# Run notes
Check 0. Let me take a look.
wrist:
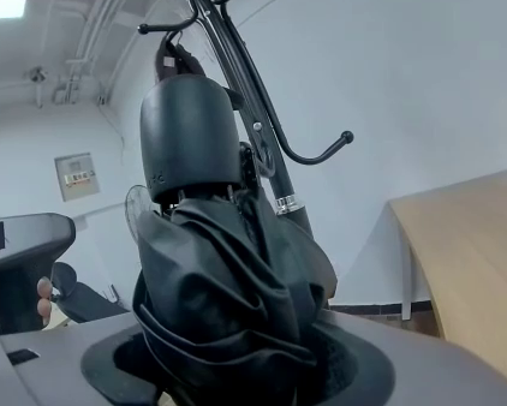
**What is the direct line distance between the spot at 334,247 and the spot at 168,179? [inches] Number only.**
47.4

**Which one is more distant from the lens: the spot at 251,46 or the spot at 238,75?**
spot at 251,46

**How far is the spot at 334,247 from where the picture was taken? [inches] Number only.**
43.6

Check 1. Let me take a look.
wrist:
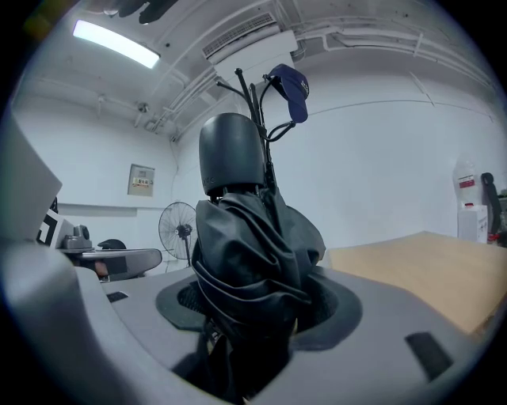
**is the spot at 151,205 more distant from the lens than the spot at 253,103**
Yes

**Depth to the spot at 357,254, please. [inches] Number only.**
26.8

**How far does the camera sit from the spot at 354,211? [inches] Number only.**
34.9

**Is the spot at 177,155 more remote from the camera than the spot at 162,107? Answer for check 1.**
Yes

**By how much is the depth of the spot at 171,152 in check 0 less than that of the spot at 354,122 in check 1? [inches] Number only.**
31.7

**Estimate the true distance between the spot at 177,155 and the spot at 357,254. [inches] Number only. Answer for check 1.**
134.0

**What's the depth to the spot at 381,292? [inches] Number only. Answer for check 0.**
39.1

